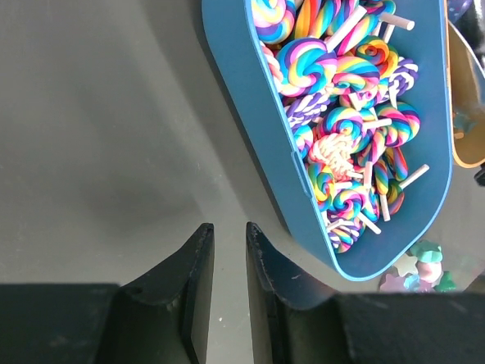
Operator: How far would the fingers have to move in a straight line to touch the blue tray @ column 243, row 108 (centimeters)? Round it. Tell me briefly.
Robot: My estimate: 6 cm.
